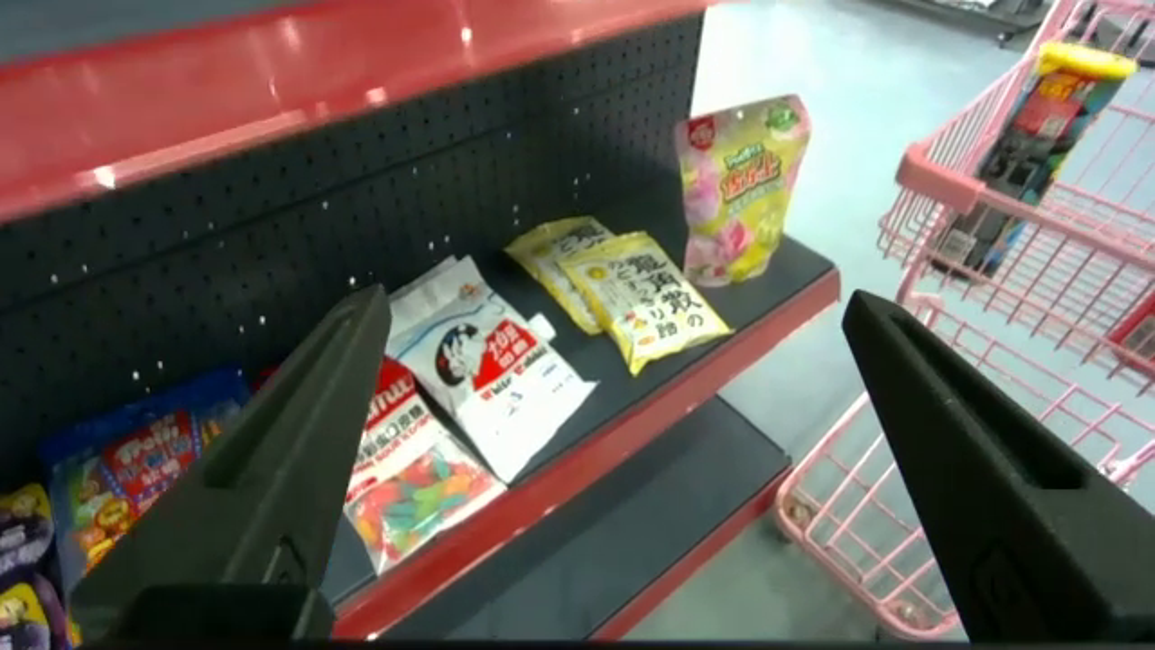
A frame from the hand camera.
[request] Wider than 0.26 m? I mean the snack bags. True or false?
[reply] false
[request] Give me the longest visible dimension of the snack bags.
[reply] 0.219 m
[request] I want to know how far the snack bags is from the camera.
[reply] 0.583 m
